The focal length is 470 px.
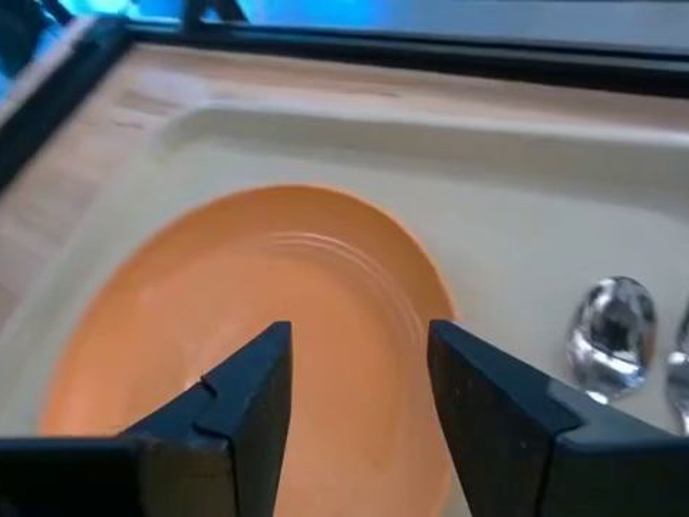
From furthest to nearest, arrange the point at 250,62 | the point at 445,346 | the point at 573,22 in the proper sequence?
the point at 250,62
the point at 573,22
the point at 445,346

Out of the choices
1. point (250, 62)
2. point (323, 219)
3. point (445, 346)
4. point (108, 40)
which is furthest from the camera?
point (108, 40)

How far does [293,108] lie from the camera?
368mm

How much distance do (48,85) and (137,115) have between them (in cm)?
17.0

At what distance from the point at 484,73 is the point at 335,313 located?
20.9 centimetres

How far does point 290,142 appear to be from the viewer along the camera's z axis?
376mm

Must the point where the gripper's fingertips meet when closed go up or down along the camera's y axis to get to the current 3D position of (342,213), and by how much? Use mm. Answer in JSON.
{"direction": "up", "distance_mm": 47}

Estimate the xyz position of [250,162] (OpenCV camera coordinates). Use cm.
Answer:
(-7.7, -7.8, 37.9)

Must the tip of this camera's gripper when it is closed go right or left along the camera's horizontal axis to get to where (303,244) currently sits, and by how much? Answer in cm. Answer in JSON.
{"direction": "left", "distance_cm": 3.2}

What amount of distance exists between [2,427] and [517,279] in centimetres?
35.9

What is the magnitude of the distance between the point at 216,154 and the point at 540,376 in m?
0.368

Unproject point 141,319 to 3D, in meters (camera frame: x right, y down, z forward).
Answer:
(-0.140, 0.042, 0.314)

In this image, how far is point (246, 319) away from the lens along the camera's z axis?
295 millimetres

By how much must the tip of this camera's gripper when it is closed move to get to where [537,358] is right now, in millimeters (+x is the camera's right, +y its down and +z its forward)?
(91, 30, 127)

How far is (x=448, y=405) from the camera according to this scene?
94mm

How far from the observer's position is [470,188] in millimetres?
301

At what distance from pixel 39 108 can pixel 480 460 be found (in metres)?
0.616

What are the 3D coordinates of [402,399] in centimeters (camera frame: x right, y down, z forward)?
(2.9, 7.1, 23.6)

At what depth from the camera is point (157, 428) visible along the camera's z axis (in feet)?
0.191

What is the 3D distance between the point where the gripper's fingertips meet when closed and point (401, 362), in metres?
0.144

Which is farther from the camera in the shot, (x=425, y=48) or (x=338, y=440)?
(x=425, y=48)

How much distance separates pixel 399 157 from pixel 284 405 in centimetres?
26.6

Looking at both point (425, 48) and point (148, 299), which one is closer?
point (148, 299)

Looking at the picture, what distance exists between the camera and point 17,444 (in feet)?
0.111

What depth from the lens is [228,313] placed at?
30.1 cm

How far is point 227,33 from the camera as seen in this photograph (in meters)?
0.475

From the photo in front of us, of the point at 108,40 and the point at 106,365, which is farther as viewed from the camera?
the point at 108,40
